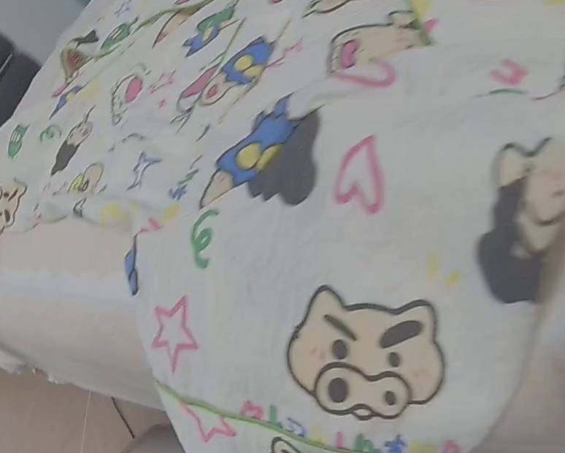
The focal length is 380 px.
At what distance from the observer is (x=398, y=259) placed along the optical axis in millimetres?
102

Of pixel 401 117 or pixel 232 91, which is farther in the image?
pixel 232 91

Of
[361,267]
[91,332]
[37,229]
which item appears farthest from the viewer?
[37,229]

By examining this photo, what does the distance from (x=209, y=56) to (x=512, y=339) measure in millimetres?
229

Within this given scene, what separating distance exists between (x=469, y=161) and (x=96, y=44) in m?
0.463

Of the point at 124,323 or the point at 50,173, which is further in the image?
the point at 50,173

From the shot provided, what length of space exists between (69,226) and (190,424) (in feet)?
0.527

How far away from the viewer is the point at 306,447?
116mm

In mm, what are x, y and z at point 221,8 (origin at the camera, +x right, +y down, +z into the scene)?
(-49, -157, 265)

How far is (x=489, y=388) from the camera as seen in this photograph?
0.277 feet

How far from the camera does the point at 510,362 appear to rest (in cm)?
8.1

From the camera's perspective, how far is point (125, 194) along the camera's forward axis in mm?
212

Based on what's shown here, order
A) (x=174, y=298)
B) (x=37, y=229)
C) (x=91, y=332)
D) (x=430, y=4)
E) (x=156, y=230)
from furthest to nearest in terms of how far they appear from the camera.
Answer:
(x=37, y=229)
(x=91, y=332)
(x=156, y=230)
(x=174, y=298)
(x=430, y=4)

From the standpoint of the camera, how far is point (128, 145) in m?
0.237

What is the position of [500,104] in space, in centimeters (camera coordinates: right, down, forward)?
(6.4, -3.9, 10.2)

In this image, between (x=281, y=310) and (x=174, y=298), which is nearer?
(x=281, y=310)

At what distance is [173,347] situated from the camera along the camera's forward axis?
0.495 ft

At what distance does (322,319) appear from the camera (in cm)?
11.2

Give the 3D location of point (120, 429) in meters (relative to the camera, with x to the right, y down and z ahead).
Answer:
(-0.375, 0.423, 0.754)

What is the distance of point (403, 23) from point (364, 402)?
0.456 ft

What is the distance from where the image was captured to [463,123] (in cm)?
10.6

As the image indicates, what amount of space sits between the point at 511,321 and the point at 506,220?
0.089 ft

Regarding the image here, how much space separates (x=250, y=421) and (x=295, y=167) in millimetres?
93
